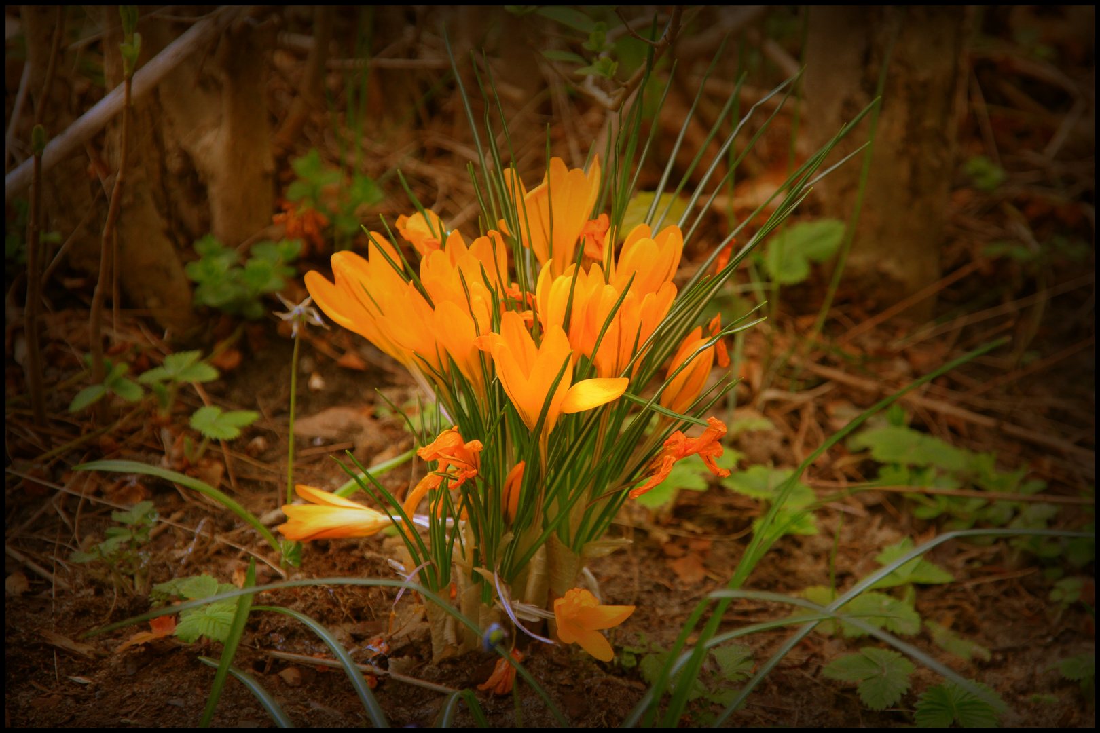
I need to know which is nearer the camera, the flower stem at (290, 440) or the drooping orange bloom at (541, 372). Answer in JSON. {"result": "drooping orange bloom"}
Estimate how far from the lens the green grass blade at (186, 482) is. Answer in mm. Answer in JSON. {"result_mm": 300}
